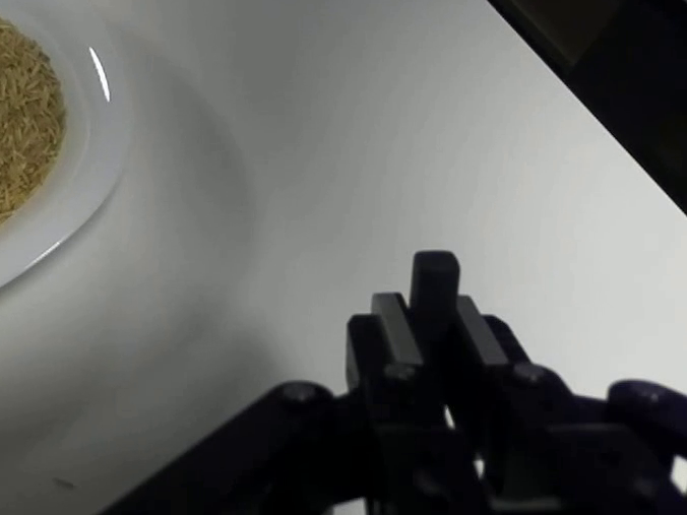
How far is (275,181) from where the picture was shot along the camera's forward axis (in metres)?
0.337

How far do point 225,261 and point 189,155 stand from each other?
58 millimetres

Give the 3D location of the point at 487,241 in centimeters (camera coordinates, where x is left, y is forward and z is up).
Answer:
(-7.0, 34.8, 0.8)

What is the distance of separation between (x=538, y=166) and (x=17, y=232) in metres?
0.255

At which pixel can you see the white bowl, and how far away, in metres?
[92, 153], 0.304 metres

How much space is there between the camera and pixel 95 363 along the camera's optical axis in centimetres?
28.8

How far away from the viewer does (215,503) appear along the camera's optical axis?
0.306ft

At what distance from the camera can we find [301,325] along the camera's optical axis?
0.313 m

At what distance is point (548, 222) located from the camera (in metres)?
0.358

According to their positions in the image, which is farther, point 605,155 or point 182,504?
point 605,155

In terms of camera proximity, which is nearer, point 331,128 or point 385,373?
point 385,373

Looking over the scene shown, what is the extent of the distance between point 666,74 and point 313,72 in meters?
0.299

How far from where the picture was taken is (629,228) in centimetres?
36.6

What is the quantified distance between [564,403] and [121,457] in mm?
210

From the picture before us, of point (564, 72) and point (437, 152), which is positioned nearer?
point (437, 152)

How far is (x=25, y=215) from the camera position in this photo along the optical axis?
0.290 metres

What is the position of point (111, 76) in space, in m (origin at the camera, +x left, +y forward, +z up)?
(0.108, 0.318, 0.084)

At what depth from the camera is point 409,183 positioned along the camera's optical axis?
352mm
